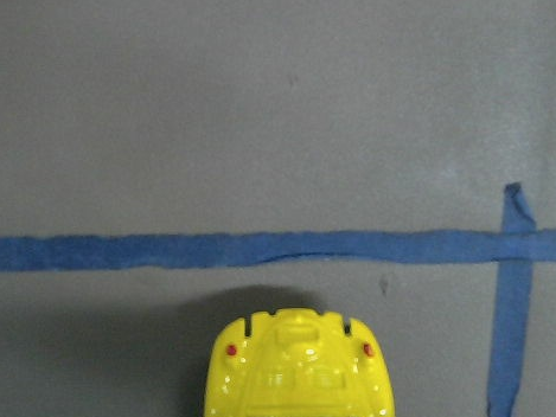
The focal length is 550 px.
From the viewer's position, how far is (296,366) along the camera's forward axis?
0.122 m

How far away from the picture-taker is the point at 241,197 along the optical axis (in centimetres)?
14.7

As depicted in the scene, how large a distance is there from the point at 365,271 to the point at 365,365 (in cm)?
3.5

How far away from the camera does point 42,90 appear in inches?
5.30

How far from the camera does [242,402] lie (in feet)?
0.397

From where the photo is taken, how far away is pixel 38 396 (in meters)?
0.154

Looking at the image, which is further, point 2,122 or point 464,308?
point 464,308

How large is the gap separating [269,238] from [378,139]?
0.131 feet

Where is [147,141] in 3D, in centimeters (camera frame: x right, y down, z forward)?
(-3.4, -1.7, 14.1)

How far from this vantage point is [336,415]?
118 mm

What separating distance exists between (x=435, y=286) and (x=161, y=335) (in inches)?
3.10

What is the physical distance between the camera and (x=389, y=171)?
0.150m

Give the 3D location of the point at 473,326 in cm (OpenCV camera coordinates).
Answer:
(5.7, 3.4, 16.4)

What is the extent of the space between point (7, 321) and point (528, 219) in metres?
0.147

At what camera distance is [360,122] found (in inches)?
5.76

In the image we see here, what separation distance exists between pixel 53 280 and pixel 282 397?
70 millimetres

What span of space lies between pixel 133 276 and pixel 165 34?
65mm

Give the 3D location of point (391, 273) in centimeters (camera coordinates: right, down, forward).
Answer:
(3.2, 1.8, 15.8)

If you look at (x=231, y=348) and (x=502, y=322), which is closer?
(x=231, y=348)

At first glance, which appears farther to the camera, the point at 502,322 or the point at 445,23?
the point at 502,322

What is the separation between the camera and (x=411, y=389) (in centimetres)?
16.7
